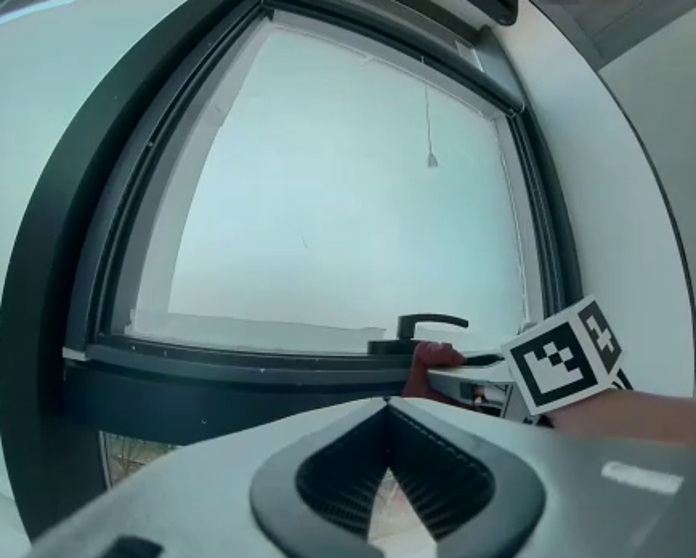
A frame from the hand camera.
> what is distance of the spot at [363, 356] to the camera
In mm, please.
312
> Estimate depth: the spot at [281, 130]. In mm, please.
400
> please estimate depth for the spot at [384, 392]
In mm, please.
286
> Which is the closer of the two, the spot at [356, 274] or the spot at [440, 465]?
spot at [440, 465]
> How far is the spot at [273, 183] from me, looking through this camera, in mm?
375
